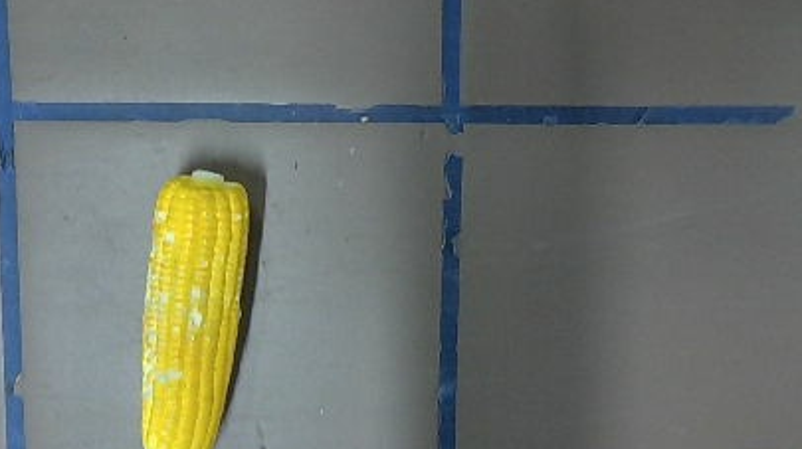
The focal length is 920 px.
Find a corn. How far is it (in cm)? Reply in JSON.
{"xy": [202, 210], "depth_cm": 45.1}
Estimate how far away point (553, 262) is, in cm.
50.4
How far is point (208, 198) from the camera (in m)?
0.45
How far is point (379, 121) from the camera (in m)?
0.49
